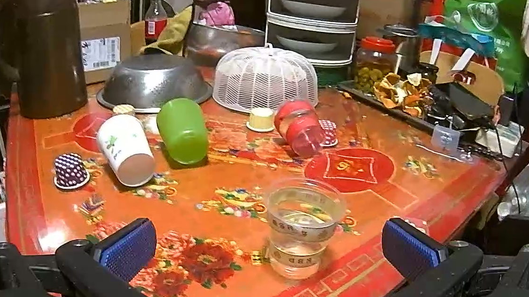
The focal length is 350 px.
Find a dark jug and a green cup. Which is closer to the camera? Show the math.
Dark jug: pixel (45, 23), depth ~ 53.2 cm
Green cup: pixel (180, 123), depth ~ 47.8 cm
Depths: 47.8 < 53.2
Answer: green cup
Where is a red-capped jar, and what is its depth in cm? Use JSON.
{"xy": [376, 53], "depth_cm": 78.0}
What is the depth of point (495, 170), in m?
0.558
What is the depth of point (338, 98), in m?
0.816
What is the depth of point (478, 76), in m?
0.996
